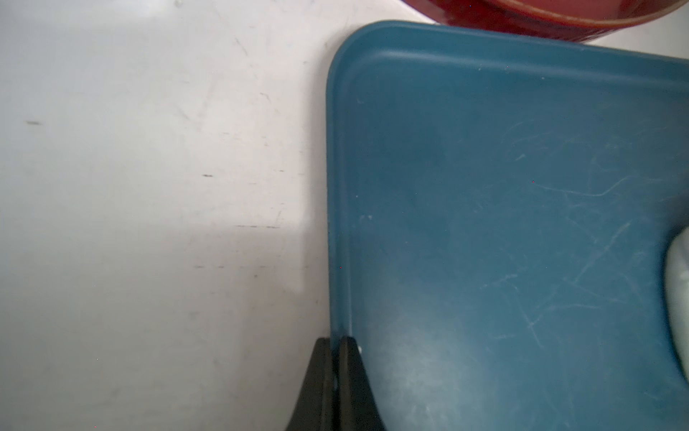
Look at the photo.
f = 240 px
**Question:** How much more must the gripper move forward for its fingers to be level with the tray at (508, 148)?
(a) 9.9 cm (b) 5.6 cm
**Answer:** b

**Question:** To have my jaws aim straight at the tray, which way in my camera view: up or down?
(a) up (b) down
**Answer:** a

**Question:** Is the tray further left than the gripper is?
(a) No (b) Yes
**Answer:** a

